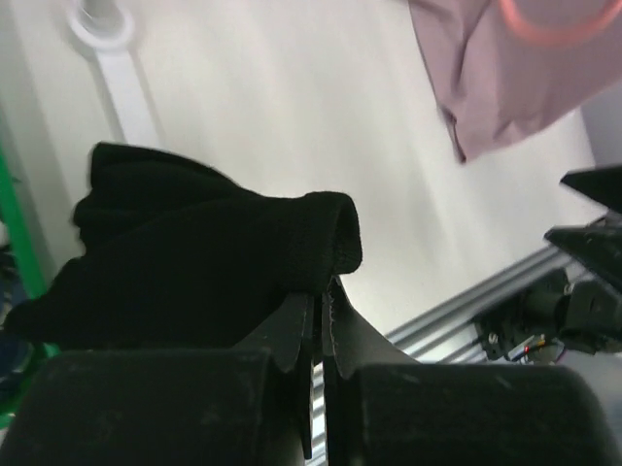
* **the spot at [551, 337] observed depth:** 520 mm
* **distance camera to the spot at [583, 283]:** 473 mm
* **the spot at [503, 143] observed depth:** 555 mm
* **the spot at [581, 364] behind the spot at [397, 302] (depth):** 130 mm
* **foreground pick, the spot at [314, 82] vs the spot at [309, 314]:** The spot at [309, 314]
